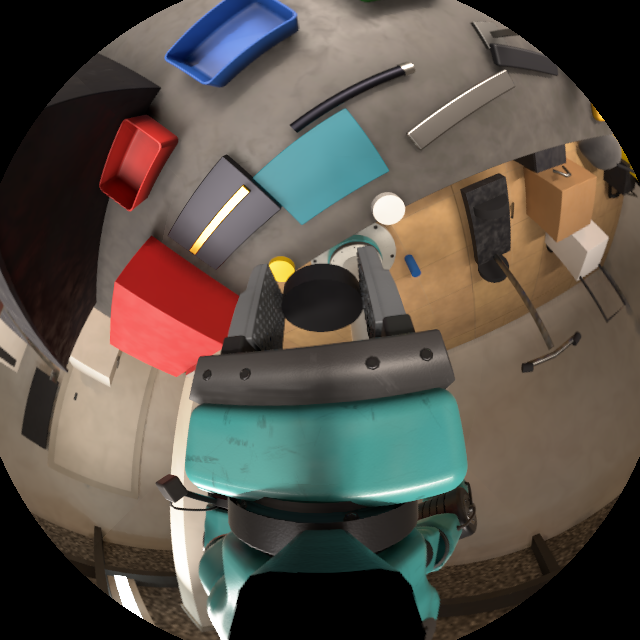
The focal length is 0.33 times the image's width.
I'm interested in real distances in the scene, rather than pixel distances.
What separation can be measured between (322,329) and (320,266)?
0.049m

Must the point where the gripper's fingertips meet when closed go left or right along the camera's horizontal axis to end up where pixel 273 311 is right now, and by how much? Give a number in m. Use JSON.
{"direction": "left", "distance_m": 0.025}

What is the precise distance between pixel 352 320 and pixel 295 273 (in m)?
0.050

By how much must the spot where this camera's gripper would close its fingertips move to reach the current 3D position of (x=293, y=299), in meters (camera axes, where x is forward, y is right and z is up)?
(-0.005, -0.014, -0.014)

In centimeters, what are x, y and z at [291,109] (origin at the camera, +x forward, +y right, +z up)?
(16.6, -3.6, 26.3)

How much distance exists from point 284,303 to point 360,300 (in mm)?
46

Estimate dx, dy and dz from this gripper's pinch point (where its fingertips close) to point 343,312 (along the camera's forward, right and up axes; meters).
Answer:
(0.006, 0.017, -0.021)

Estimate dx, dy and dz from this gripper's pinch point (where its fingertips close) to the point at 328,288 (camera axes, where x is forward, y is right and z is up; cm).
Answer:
(-1.2, 0.6, -0.9)

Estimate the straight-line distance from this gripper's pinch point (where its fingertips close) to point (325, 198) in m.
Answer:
0.207

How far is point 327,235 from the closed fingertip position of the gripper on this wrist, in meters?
0.234

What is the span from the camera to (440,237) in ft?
3.735

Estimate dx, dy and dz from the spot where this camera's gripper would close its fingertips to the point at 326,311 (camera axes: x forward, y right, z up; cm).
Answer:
(0.5, 0.6, -2.1)

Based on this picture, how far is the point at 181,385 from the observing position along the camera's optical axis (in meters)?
2.610

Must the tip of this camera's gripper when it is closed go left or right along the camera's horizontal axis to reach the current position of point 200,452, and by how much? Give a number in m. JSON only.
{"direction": "left", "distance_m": 0.038}

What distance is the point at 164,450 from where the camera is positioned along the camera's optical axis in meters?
1.927

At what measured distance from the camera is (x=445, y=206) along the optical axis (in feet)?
3.139

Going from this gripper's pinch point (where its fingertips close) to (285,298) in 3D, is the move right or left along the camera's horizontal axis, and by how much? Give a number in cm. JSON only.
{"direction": "left", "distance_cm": 1.9}

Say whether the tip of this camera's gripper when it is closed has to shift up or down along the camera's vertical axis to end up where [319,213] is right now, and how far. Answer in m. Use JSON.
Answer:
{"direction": "up", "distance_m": 0.140}

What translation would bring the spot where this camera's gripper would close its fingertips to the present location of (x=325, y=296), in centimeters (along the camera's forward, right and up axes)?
(-0.7, 0.5, -1.2)

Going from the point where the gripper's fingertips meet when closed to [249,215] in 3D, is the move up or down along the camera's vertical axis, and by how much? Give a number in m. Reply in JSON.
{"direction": "up", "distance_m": 0.131}
